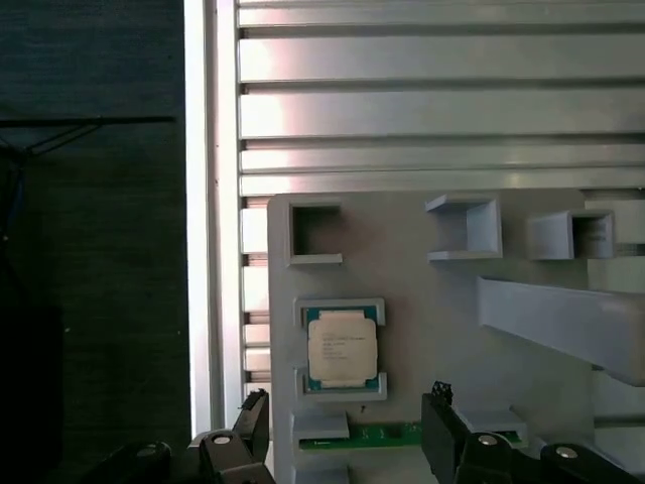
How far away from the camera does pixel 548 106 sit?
279 millimetres

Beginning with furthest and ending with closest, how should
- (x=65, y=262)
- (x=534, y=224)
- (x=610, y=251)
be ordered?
(x=65, y=262), (x=534, y=224), (x=610, y=251)

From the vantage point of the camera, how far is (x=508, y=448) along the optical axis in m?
0.109

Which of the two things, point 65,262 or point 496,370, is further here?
point 65,262

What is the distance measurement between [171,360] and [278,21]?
1.011 meters

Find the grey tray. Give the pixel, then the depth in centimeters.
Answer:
[434,342], 26.8 centimeters

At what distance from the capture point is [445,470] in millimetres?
121

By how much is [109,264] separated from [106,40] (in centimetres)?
63.9

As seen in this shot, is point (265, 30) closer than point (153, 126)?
Yes

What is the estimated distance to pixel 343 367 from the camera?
25.1 cm

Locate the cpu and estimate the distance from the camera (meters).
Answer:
(343,348), 0.251 meters

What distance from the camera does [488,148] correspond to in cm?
27.9

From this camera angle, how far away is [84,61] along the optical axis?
1.128 metres

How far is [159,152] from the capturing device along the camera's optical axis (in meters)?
1.112

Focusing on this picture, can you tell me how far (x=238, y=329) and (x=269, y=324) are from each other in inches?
0.85

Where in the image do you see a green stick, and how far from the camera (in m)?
(388,435), 0.251 m

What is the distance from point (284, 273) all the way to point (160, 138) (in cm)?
99.9

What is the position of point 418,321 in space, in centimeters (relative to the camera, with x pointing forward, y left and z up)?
(26.8, -6.6, -4.9)

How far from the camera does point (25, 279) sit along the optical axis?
3.607ft

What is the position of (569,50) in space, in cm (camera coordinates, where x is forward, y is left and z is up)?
(28.0, -17.6, 13.9)
